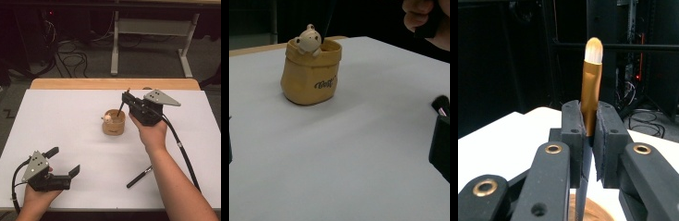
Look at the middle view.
Q1. Tell me how far into the scene the yellow sack-shaped pot at pixel [311, 72] sits, measured from the camera. Use cm. Tell me briefly.
A1. Around 27.0 cm.

Q2. Measure the width of the yellow sack-shaped pot at pixel [311, 72] from the image. Use cm. Tell me briefly.
A2. About 7.3 cm across.

